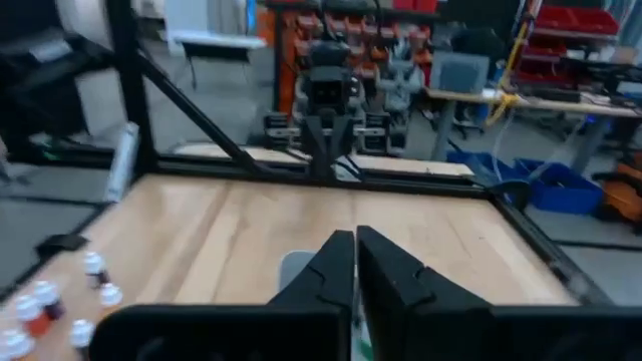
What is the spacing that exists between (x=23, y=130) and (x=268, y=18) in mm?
1951

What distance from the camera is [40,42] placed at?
0.64 m

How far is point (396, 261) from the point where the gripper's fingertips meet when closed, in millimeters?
34

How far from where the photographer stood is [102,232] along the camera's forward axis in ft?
1.62

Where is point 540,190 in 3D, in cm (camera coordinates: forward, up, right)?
(222.0, -4.8, 149.1)

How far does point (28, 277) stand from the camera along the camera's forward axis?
40.7cm

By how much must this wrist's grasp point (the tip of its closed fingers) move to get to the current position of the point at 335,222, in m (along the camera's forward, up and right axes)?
(0.461, -0.050, 0.012)

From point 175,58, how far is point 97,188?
271.3 centimetres

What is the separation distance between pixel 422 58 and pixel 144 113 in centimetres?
178.5

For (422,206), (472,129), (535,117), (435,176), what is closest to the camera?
(422,206)

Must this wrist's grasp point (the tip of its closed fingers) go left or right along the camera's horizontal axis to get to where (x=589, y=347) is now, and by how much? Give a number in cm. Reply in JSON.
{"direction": "right", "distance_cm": 1.9}

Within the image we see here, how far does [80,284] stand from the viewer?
0.40 meters

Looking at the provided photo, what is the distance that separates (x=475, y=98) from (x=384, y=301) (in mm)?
2228

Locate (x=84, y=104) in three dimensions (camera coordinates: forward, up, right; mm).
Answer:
(2887, 699, -2128)

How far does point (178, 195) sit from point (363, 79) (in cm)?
166.8

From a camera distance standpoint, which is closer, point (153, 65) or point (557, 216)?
point (153, 65)

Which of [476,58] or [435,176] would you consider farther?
[476,58]

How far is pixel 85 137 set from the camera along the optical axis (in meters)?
2.75

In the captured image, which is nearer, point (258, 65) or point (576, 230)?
point (576, 230)

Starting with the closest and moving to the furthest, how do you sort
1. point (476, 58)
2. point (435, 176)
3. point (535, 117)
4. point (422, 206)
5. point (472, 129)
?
1. point (422, 206)
2. point (435, 176)
3. point (476, 58)
4. point (472, 129)
5. point (535, 117)

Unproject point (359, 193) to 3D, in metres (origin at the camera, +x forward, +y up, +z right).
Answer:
(0.668, -0.021, 0.075)

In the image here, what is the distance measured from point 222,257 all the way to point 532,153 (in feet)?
11.01

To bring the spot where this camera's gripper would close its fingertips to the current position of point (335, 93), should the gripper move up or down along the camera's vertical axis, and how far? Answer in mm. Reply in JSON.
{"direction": "up", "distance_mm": 145}

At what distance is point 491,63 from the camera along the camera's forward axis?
6.600 ft

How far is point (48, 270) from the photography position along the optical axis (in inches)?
16.50

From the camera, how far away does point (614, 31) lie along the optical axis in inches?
130.72

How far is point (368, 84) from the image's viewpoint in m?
2.06
